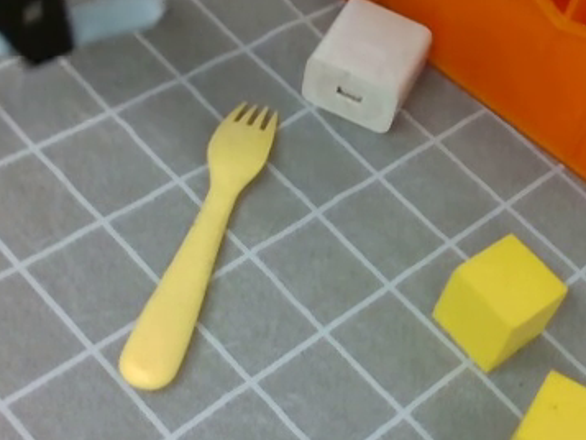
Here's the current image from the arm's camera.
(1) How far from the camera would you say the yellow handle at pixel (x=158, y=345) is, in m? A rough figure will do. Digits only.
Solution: 0.39
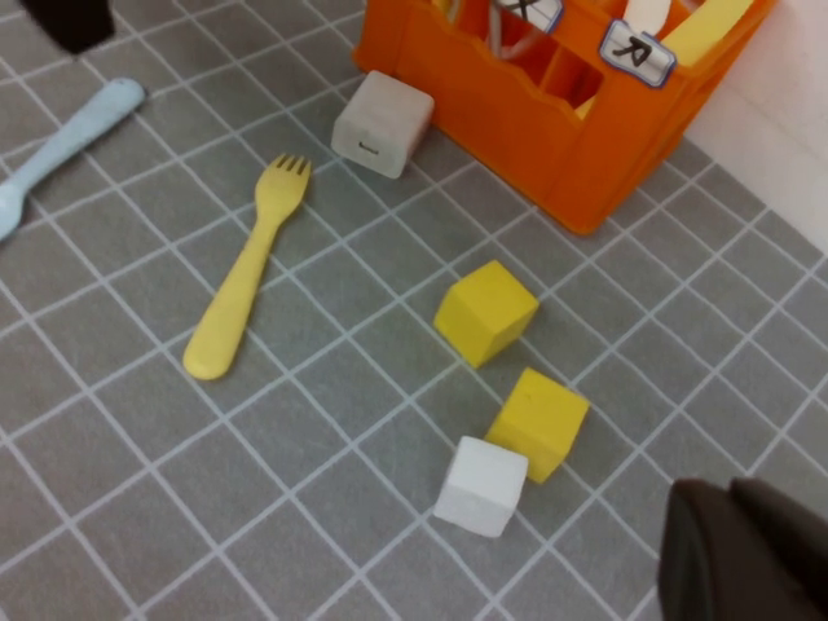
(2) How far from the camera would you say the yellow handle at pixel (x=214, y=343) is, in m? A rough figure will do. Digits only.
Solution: 0.39
